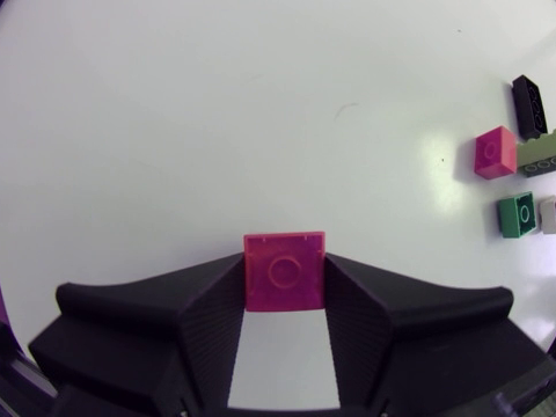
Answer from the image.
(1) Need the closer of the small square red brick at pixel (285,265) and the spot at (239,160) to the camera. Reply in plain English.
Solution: Between the small square red brick at pixel (285,265) and the spot at (239,160), the one more in the foreground is the small square red brick at pixel (285,265).
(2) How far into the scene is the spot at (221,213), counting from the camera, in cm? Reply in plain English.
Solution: From where the picture was taken, the spot at (221,213) is about 15.2 cm away.
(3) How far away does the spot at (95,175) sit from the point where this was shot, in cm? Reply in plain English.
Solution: The spot at (95,175) is at a depth of 15.0 cm.
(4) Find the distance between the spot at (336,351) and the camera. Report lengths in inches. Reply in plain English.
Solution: In camera coordinates, the spot at (336,351) has a depth of 3.2 in.
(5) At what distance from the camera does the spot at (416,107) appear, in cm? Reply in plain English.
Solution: The camera sees the spot at (416,107) at a depth of 16.1 cm.
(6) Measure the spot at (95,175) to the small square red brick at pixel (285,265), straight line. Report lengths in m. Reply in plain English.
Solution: distance from the spot at (95,175) to the small square red brick at pixel (285,265) is roughly 0.145 m
